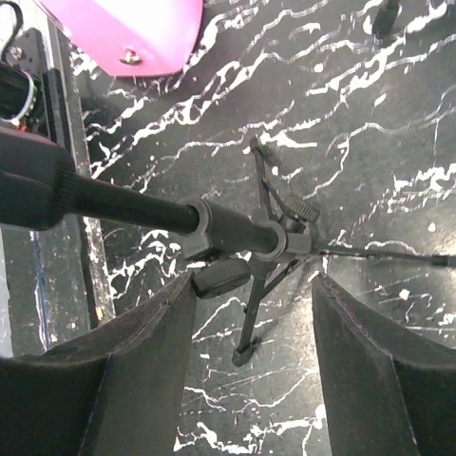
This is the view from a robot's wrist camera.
- Would a move to the left bring the gripper in line with the tripod at pixel (15,180)?
- Yes
